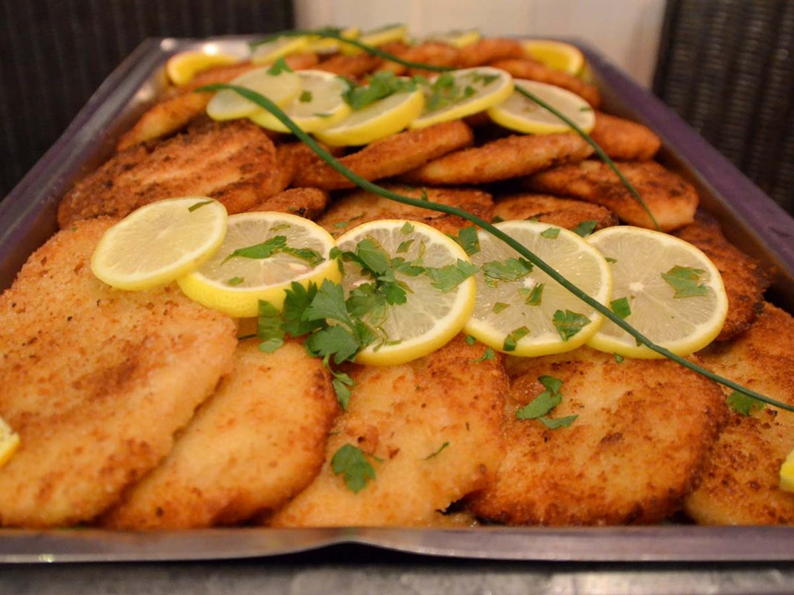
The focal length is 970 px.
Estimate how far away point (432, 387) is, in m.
0.35
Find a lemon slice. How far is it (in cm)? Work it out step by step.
Position in the image: (261, 262)
Edges: (185, 293), (330, 236)
Apparent size = sqrt((330 - 185)^2 + (293 - 236)^2) = 156 px
Actual size ≈ 5.8 cm
Depth = focal length * actual size / apparent size = 970 * 5.8 / 156 = 36.1 cm
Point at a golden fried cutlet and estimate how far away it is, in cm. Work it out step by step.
Position in the image: (603, 442)
Edges: (469, 501), (722, 401)
Apparent size = sqrt((722 - 469)^2 + (501 - 401)^2) = 272 px
Actual size ≈ 9.7 cm
Depth = focal length * actual size / apparent size = 970 * 9.7 / 272 = 34.6 cm
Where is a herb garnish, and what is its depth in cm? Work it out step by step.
Position in the image: (545, 405)
Edges: (542, 423), (553, 376)
Apparent size = sqrt((553 - 542)^2 + (423 - 376)^2) = 48 px
Actual size ≈ 1.8 cm
Depth = focal length * actual size / apparent size = 970 * 1.8 / 48 = 36.4 cm
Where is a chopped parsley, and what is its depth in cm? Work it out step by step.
Position in the image: (685, 281)
Edges: (662, 273), (708, 291)
Apparent size = sqrt((708 - 662)^2 + (291 - 273)^2) = 49 px
Actual size ≈ 1.9 cm
Depth = focal length * actual size / apparent size = 970 * 1.9 / 49 = 37.6 cm
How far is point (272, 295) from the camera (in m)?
0.35
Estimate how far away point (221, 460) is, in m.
0.33
